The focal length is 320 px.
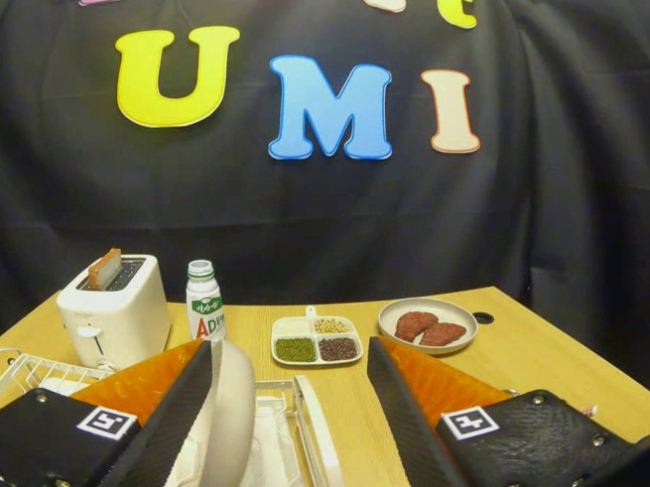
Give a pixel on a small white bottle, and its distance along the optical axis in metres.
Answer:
(205, 304), 0.403 metres

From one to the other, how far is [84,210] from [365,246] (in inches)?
29.28

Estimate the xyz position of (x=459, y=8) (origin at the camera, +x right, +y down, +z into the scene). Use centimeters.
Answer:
(53.4, -96.6, 81.0)

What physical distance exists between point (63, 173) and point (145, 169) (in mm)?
233

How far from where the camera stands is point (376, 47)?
77.2 cm

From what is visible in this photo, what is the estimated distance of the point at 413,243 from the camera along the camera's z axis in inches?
35.74

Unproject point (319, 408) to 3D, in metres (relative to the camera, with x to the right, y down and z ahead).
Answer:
(-0.002, 0.160, 0.243)

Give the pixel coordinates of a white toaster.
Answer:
(116, 318)

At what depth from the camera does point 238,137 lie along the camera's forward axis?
28.60 inches

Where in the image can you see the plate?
(224, 431)

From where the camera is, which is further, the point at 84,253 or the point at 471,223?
the point at 471,223

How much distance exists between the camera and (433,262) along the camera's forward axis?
3.042 ft

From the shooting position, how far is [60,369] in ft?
0.977

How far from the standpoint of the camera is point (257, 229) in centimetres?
78.9

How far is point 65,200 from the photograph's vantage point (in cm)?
61.4

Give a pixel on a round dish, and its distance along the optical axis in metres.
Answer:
[428,325], 0.553 metres

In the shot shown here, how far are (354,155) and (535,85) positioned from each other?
794 mm

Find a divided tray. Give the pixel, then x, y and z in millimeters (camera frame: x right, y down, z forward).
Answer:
[317, 340], at (-11, 187, 523)

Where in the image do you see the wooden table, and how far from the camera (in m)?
(527, 342), 0.490 m

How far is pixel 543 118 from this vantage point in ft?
2.841

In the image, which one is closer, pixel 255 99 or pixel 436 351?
pixel 436 351

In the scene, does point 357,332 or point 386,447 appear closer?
point 386,447

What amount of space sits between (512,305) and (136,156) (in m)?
0.956
